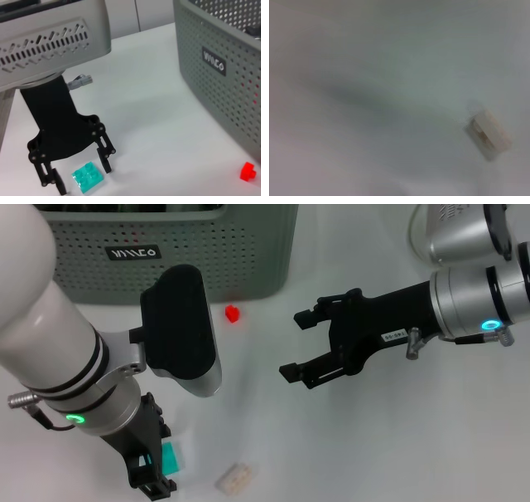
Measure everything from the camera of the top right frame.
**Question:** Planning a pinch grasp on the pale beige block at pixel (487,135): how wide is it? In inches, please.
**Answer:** Approx. 1.0 in.

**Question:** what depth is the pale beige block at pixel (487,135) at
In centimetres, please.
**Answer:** Approx. 19.3 cm.

